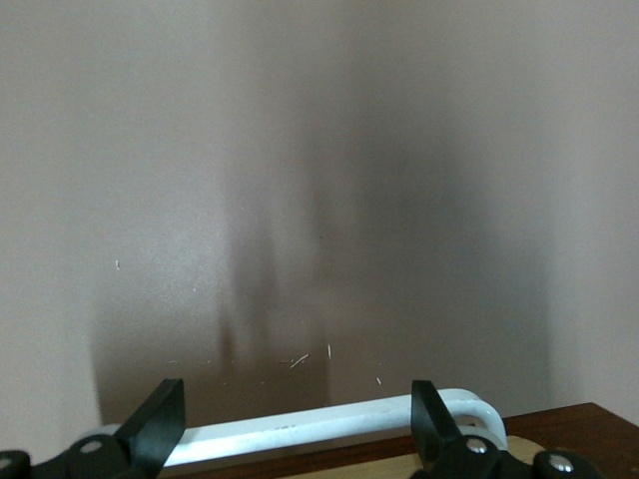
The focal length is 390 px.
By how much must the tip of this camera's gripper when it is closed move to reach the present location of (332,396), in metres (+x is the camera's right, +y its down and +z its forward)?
(0.018, 0.056, 0.135)

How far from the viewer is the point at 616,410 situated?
13.15 inches

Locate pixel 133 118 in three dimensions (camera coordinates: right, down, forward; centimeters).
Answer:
(-13.3, -8.8, 26.9)

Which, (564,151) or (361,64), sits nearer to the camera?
(361,64)

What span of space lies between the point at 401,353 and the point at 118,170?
0.251 m

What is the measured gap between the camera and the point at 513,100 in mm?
306

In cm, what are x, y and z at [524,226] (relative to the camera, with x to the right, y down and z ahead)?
(16.5, -1.5, 31.3)

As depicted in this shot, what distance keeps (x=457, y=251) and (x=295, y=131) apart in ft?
0.517

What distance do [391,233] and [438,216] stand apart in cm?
4.0

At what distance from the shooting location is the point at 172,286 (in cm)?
27.9

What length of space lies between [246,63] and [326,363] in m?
0.231

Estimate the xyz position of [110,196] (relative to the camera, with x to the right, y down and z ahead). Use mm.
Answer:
(-149, -34, 270)

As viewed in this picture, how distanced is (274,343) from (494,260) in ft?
0.614

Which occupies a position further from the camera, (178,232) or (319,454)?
(178,232)

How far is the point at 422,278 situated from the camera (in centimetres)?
30.4

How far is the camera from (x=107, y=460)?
101 mm

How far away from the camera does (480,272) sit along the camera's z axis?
311 millimetres

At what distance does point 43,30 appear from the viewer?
0.849 feet

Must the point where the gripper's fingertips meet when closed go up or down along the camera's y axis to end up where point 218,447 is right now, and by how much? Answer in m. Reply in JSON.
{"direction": "down", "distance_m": 0.018}

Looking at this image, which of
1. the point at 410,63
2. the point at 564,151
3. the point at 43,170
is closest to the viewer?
the point at 43,170

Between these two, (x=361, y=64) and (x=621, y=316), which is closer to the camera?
(x=361, y=64)

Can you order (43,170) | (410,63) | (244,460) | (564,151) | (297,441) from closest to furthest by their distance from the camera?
(297,441), (244,460), (43,170), (410,63), (564,151)

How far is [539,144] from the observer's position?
31.1 centimetres

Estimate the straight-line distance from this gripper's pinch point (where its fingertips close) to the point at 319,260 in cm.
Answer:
13.8

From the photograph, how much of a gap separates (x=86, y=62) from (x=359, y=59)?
7.58 inches

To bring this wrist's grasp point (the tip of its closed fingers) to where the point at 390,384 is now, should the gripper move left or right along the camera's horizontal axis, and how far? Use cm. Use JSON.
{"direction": "right", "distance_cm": 6.4}

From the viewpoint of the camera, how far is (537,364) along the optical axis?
322 mm
